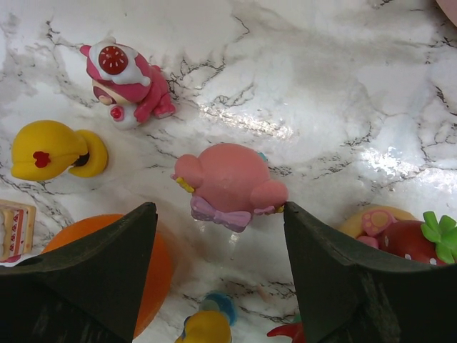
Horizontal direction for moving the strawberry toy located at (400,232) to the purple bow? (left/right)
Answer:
Left.
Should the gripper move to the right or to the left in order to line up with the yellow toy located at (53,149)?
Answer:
Left.
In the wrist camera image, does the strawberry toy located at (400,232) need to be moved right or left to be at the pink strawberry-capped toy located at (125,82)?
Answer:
Left.
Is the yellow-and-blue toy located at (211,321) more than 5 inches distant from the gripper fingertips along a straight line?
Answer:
No.
